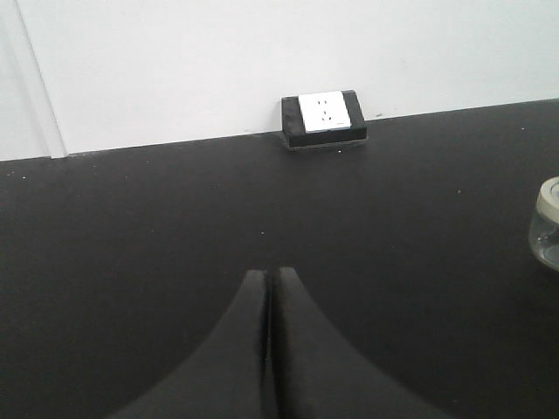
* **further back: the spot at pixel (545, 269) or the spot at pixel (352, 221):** the spot at pixel (352, 221)
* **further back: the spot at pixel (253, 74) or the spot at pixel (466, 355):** the spot at pixel (253, 74)
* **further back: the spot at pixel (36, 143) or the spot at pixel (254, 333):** the spot at pixel (36, 143)
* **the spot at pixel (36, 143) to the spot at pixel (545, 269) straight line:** 824 millimeters
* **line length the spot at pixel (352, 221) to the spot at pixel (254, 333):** 501 millimeters
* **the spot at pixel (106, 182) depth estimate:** 713 millimeters
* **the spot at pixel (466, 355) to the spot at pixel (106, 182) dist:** 575 millimeters
